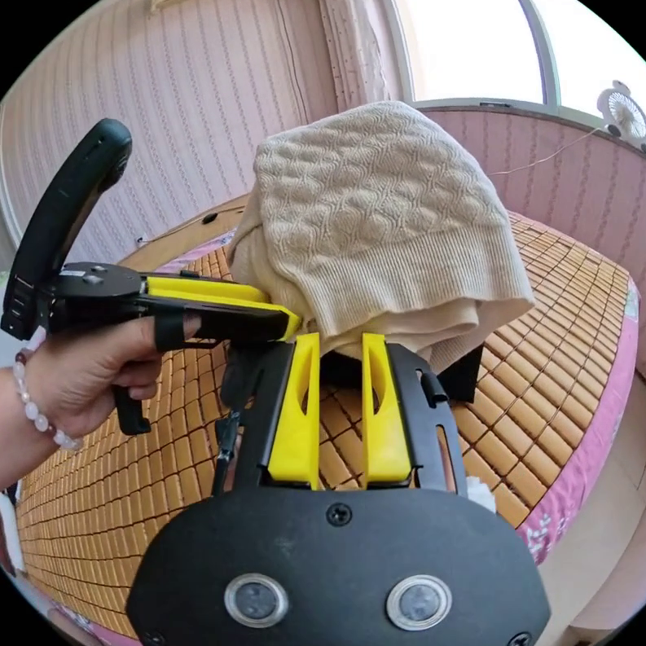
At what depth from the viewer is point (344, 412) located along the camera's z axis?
0.627 feet

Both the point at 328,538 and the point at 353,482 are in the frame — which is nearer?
the point at 328,538

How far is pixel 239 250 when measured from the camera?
0.756 ft

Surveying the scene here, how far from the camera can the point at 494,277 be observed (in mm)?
127

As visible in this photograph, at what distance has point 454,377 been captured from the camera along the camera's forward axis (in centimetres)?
16.7

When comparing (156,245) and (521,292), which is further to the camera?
(156,245)

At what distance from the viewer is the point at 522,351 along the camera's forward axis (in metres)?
0.187

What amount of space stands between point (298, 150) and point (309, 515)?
0.254 meters

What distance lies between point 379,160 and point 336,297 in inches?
4.84

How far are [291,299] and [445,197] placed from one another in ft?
0.460

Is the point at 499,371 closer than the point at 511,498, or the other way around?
the point at 511,498

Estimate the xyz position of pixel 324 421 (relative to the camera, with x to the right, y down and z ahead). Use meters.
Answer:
(0.001, 0.086, 0.189)

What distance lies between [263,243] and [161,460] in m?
0.257

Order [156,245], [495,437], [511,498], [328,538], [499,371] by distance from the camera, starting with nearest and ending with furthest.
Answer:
[328,538], [511,498], [495,437], [499,371], [156,245]

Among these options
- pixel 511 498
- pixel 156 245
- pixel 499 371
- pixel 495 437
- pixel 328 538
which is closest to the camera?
pixel 328 538

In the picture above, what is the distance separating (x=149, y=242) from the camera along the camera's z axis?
1.251 m

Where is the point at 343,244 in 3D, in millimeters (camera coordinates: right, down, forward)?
(15, -59, 167)

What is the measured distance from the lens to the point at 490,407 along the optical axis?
6.31 inches

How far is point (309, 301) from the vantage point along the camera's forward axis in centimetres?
16.6

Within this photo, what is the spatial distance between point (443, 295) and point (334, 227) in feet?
0.311

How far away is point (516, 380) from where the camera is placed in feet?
0.552

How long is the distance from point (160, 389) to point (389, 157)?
0.379 m

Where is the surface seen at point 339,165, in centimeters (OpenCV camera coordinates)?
(1.2, -13.4, 16.9)
